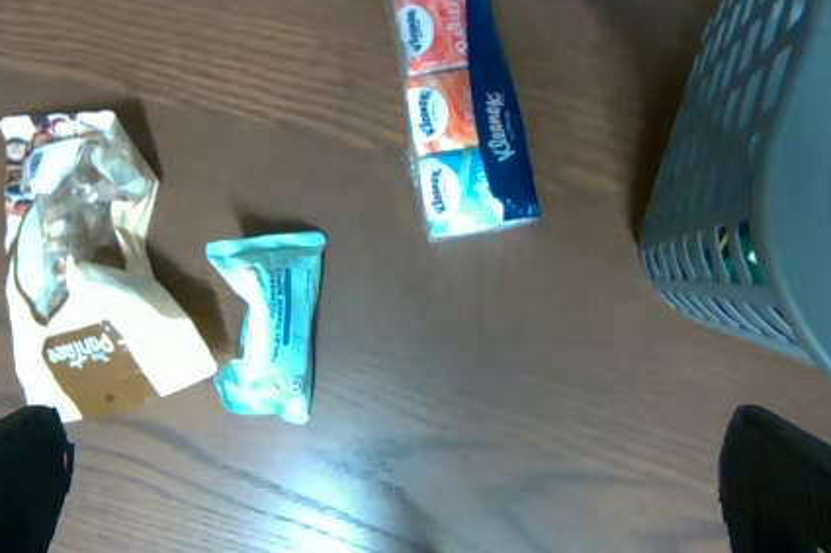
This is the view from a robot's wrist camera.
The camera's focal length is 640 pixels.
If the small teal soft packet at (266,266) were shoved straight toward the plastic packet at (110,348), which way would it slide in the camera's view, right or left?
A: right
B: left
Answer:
B: left
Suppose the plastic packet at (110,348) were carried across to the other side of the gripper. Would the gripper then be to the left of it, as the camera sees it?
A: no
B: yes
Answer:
B: yes
